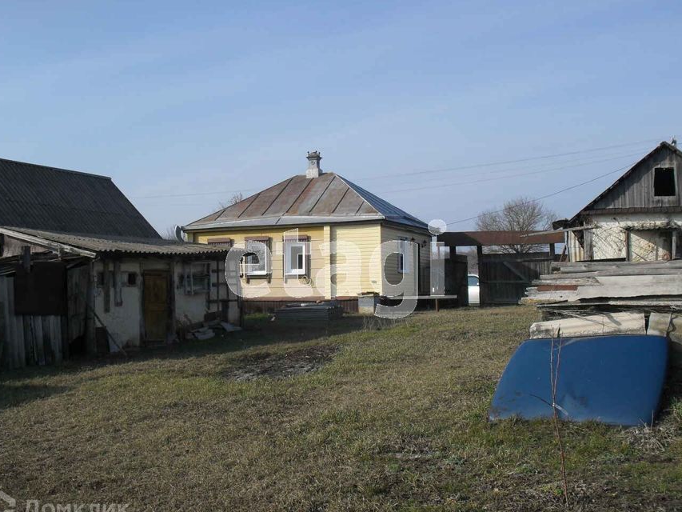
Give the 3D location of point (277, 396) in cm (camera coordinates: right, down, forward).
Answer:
(-83, 185, 863)

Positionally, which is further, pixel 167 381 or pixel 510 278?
pixel 510 278

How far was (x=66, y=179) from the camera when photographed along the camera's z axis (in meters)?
19.3

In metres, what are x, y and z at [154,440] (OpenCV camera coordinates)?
(-1.91, 1.89, 6.71)

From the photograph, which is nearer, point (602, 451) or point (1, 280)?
point (602, 451)

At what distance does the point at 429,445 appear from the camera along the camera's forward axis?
607 cm

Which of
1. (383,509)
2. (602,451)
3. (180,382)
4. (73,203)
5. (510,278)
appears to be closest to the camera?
(383,509)

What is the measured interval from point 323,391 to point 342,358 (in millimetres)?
2765

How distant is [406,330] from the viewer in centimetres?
1532

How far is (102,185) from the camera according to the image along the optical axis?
20.6 m

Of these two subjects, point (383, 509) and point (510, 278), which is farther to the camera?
point (510, 278)

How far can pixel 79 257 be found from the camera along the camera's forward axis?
13.4m

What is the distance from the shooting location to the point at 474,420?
6638 mm

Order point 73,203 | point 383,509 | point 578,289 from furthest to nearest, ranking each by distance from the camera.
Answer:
point 73,203
point 578,289
point 383,509

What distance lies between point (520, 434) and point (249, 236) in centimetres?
1732

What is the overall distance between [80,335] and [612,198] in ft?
52.2

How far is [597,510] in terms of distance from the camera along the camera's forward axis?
4316 millimetres

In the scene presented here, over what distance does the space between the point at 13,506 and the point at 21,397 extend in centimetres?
484

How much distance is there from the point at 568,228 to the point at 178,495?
1839cm

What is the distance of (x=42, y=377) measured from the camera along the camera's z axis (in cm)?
1097

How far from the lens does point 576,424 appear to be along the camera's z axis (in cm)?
616

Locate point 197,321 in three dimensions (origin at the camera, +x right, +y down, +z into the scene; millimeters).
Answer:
(-3704, 1678, 16866)

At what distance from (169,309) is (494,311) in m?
9.44
